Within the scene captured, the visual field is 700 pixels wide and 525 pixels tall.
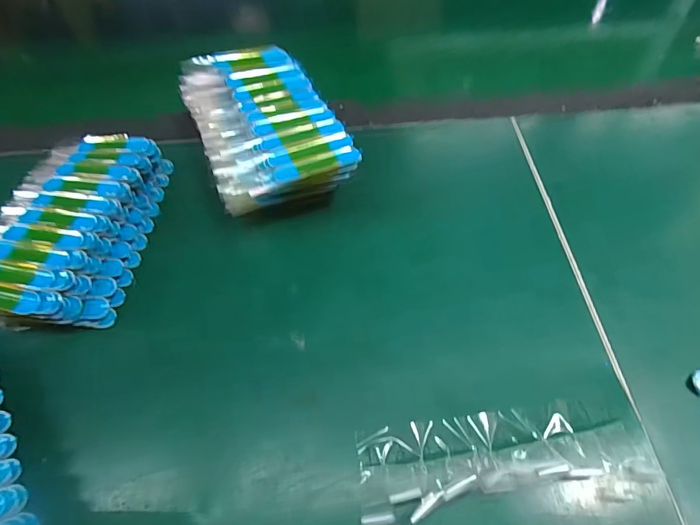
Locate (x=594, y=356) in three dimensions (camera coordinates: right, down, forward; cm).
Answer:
(15.4, 5.9, 26.7)

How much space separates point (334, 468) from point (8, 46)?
1008 millimetres

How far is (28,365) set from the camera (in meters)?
0.284

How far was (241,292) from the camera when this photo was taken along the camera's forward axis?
0.328m

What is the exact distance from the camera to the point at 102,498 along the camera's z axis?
0.251m

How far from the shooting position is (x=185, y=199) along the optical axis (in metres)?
0.371

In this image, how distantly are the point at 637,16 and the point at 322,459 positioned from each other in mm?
2241

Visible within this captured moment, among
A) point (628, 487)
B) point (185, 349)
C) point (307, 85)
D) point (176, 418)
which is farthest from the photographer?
point (307, 85)

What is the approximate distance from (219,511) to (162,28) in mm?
1192

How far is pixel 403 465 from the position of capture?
0.790 feet

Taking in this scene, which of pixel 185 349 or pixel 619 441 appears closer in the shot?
pixel 619 441

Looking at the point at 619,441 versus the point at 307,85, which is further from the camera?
the point at 307,85

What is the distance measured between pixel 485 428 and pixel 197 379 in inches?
7.11

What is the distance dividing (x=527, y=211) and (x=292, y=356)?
0.700 feet

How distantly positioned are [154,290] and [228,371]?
8.8 cm

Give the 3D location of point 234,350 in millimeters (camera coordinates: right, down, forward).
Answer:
(-76, 59, 301)

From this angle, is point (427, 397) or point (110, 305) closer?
point (427, 397)

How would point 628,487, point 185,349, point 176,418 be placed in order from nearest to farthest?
point 628,487, point 176,418, point 185,349

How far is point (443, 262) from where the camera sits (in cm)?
33.2

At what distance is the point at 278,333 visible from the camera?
11.92 inches

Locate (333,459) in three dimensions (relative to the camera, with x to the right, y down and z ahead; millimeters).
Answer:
(-9, 111, 249)

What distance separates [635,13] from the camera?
1.763 meters

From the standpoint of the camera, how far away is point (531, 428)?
24.5 cm
